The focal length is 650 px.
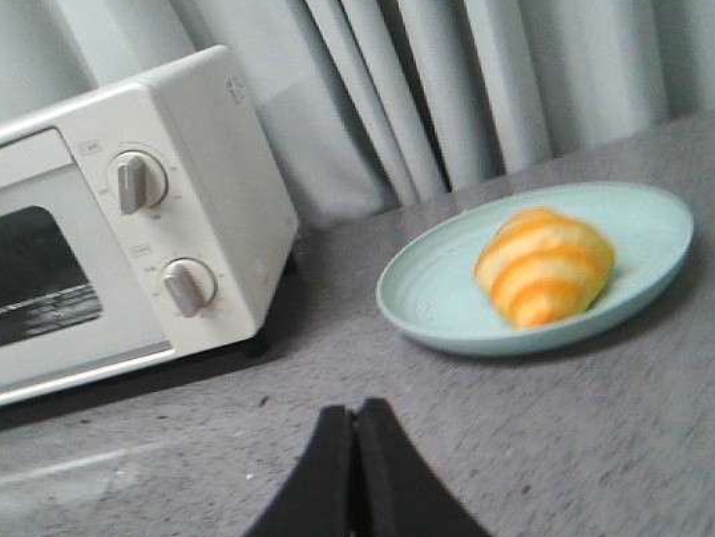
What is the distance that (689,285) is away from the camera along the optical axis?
0.380m

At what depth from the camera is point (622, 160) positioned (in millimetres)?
585

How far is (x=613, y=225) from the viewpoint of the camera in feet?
1.507

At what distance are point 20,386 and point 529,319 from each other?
368 mm

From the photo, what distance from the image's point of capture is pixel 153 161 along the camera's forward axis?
0.399 metres

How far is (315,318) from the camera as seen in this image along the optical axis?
50.6cm

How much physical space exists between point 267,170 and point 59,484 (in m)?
0.290

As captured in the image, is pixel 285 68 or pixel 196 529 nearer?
pixel 196 529

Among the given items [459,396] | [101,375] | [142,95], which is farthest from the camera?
[101,375]

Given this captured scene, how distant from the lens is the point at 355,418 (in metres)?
0.105

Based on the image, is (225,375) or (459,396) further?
(225,375)

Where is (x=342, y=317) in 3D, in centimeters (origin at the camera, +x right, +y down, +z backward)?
(-1.2, 3.7, -49.0)

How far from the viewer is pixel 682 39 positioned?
642 millimetres

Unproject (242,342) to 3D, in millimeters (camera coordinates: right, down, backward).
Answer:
(-83, 53, -470)

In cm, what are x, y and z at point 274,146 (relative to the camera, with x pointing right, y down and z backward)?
(-8.8, -12.9, -69.4)

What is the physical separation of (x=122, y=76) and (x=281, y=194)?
0.681ft

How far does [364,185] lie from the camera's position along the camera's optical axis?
2.283ft

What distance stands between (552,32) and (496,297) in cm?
37.2

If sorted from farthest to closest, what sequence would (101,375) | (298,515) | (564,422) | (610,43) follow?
(610,43), (101,375), (564,422), (298,515)

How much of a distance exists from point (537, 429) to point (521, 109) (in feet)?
1.354

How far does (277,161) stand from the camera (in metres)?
0.700

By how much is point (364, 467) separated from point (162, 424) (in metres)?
0.377

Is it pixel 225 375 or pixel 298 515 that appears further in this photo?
pixel 225 375
